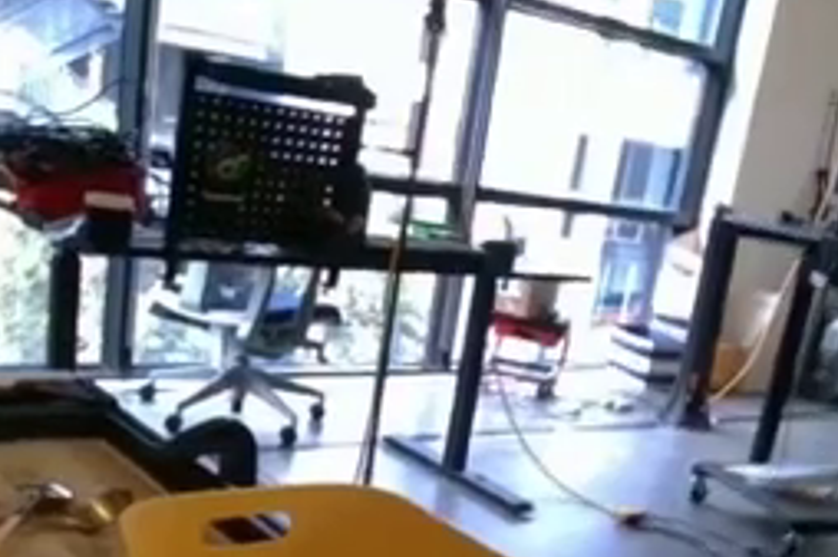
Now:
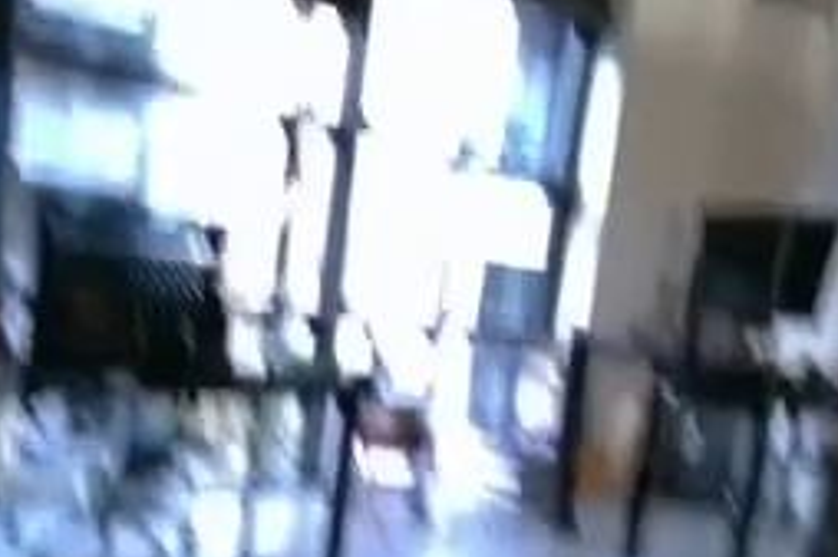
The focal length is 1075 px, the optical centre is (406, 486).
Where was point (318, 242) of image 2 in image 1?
[456, 108]
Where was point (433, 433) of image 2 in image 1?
[565, 316]
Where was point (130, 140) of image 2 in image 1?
[269, 3]
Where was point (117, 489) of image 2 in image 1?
[248, 353]
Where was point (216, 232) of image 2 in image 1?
[358, 83]
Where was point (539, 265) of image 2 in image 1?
[682, 142]
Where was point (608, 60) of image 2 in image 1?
out of view
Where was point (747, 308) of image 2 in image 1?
out of view
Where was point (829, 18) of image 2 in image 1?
out of view
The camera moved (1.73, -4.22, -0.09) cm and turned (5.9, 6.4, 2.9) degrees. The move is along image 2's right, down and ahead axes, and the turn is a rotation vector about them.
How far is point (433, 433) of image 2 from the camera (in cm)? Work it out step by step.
Match in image 1: (565, 316)
Lens distortion: small
With the camera's turn undone = (565, 316) rotated by (-5.9, -6.4, -2.9) degrees = (437, 425)
Disparity in y = 425 - 433 = -8 px, too small to triangulate
Depth: about 496.6 cm
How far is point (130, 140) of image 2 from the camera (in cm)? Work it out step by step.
Match in image 1: (269, 3)
Lens distortion: small
With the camera's turn undone = (269, 3) rotated by (-5.9, -6.4, -2.9) degrees = (131, 132)
Disparity in y = 132 - 140 = -8 px, too small to triangulate
Depth: about 385.8 cm
